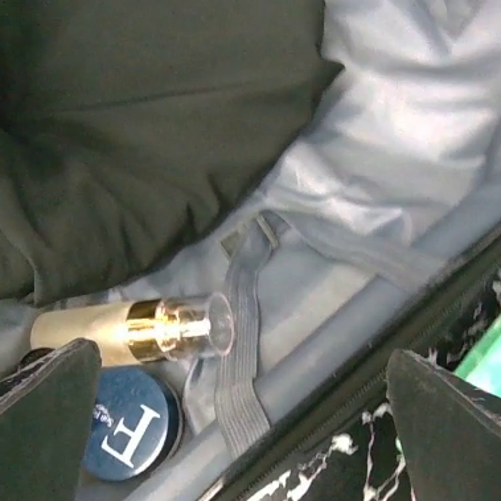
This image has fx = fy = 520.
Right or left: which direction should I push the gold-capped bottle at pixel <135, 329> to close its gap with the photo's centre line?
Right
Hit the gold-capped bottle at pixel <135, 329> from its left side, as seen in the image: would it move toward the picture's middle?
Yes
